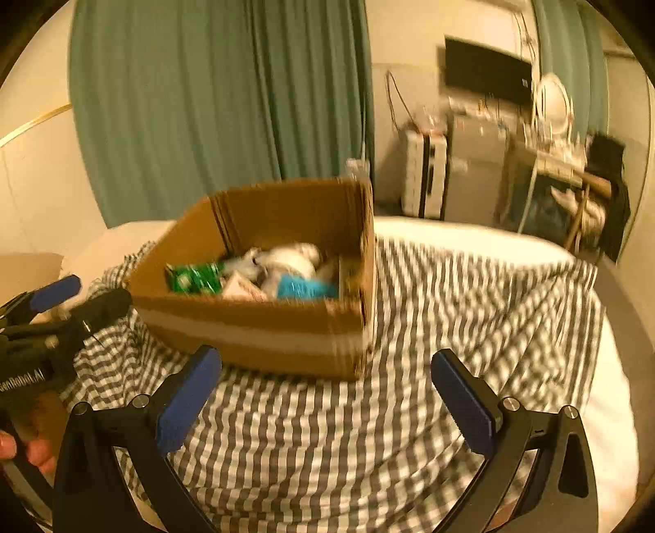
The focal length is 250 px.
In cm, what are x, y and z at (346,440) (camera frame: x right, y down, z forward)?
(1.9, 17.1, 22.0)

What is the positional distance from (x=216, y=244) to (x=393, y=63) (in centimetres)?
188.3

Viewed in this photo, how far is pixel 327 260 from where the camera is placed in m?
0.403

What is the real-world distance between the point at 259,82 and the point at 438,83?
4.604 ft

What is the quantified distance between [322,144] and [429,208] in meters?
1.036

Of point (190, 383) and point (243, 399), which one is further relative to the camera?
point (243, 399)

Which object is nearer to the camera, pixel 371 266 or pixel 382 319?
pixel 371 266

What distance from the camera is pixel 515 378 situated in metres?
0.208

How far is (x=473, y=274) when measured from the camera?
361mm

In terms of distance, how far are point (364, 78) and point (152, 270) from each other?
6.404 ft

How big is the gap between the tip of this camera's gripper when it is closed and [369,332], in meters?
0.085

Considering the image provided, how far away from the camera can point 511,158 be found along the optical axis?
1379mm

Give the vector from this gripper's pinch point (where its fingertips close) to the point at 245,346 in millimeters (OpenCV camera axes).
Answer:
(-81, 32, 98)

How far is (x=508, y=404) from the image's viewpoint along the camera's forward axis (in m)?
0.059

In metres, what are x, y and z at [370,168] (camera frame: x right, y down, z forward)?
(0.348, -0.869, 1.919)

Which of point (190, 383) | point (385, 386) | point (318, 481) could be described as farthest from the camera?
point (385, 386)

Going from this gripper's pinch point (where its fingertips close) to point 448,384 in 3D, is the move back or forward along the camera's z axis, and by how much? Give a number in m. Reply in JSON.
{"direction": "back", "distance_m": 0.041}

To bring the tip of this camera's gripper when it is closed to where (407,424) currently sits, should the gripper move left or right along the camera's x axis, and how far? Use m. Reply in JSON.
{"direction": "right", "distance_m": 0.081}

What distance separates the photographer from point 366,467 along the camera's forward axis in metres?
0.194

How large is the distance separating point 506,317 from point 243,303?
318 mm

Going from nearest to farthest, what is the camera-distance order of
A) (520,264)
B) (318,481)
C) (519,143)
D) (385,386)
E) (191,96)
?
(318,481) → (385,386) → (520,264) → (191,96) → (519,143)

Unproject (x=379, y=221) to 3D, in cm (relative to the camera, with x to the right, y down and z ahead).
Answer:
(10.9, -11.3, 51.6)

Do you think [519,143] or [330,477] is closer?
[330,477]

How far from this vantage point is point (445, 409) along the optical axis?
218 mm

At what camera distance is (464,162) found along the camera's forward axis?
1330mm

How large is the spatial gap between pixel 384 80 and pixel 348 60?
32.4cm

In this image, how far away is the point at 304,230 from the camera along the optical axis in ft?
1.291
